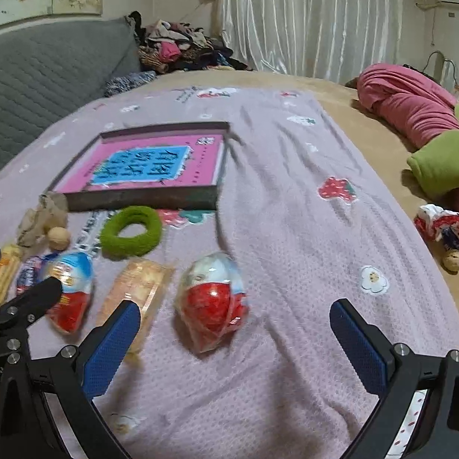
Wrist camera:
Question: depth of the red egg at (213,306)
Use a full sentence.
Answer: The red egg at (213,306) has a depth from the camera of 14.5 cm.

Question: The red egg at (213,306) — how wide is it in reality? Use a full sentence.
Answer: Measured across, the red egg at (213,306) comes to 5.0 cm.

